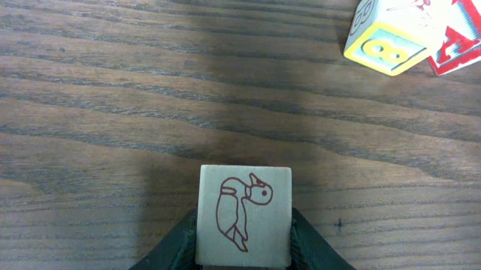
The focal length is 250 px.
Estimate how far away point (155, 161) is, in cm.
10.7
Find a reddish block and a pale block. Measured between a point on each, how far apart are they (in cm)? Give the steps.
Reddish block: pixel (458, 53), depth: about 11.6 cm
Pale block: pixel (244, 212), depth: about 7.7 cm
Offset in the image plane: about 12.1 cm
Depth offset = 11.6 - 7.7 = 3.9 cm
Total distance = sqrt(offset in the image plane^2 + depth offset^2) = sqrt(12.1^2 + 3.9^2) = 12.7 cm
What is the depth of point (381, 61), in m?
0.119
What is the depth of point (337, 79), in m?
0.123
